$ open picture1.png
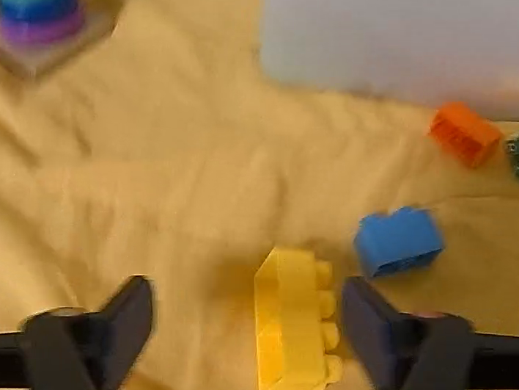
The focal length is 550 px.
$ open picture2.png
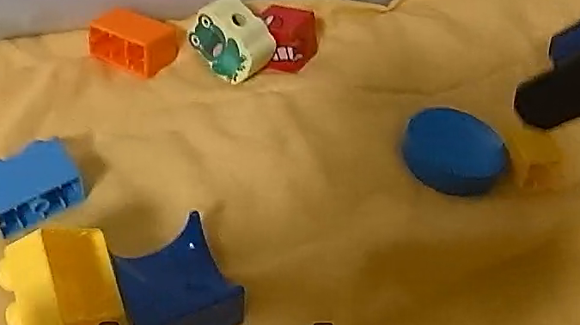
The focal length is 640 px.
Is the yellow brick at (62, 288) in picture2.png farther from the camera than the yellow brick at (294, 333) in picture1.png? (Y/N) N
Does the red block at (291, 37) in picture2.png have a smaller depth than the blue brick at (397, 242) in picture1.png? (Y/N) N
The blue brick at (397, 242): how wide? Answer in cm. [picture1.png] 2.4 centimetres
